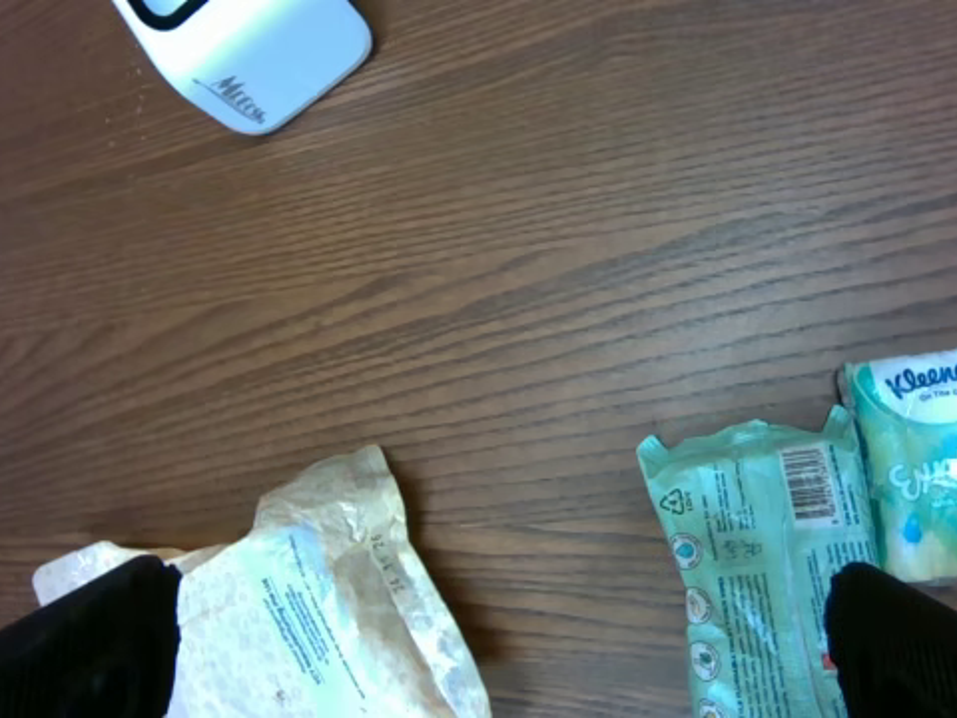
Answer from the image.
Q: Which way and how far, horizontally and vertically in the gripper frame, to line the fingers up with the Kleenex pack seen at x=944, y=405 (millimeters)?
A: Right: 138 millimeters; down: 31 millimeters
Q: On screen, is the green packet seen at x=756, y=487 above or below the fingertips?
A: Above
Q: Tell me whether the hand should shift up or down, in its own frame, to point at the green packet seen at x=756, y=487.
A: Down
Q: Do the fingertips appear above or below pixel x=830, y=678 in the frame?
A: Above
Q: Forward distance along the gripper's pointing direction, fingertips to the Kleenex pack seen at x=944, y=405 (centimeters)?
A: 11 centimeters
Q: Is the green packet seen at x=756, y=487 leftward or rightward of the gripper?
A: Right
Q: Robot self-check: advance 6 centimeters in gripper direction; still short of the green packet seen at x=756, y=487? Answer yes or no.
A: Yes
